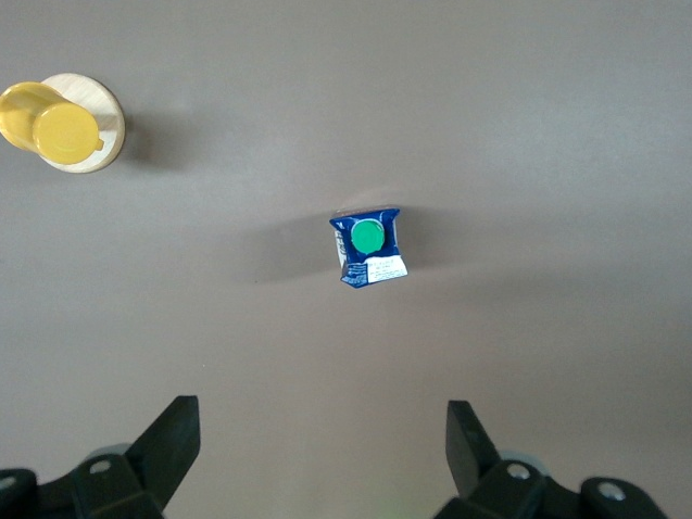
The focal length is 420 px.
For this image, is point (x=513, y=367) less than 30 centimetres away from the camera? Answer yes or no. no
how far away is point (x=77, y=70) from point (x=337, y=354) 539 millimetres
